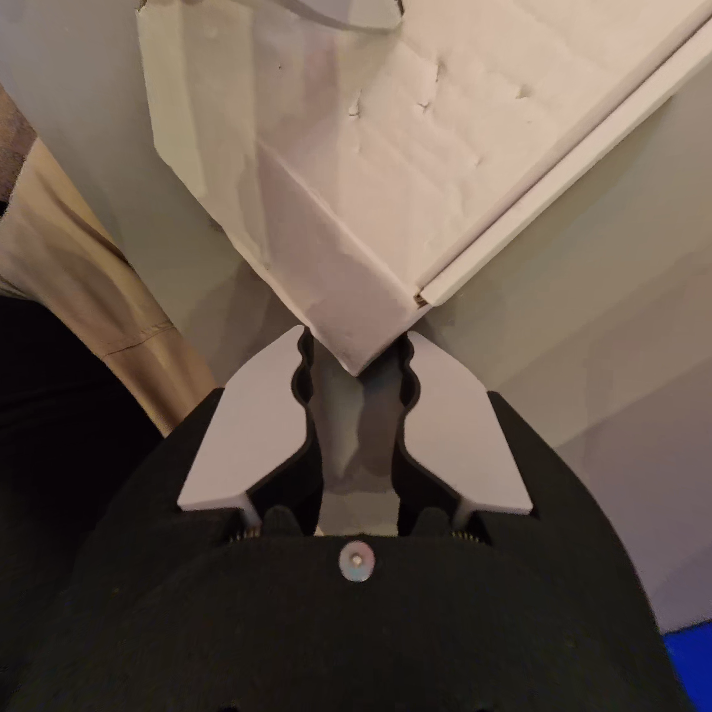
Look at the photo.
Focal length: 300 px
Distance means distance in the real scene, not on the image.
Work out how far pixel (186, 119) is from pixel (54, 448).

7.2 inches

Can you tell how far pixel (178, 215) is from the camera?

7.2 inches

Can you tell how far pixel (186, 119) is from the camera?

4.8 inches

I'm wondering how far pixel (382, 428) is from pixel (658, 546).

4.9 inches

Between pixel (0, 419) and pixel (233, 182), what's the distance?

7.0 inches

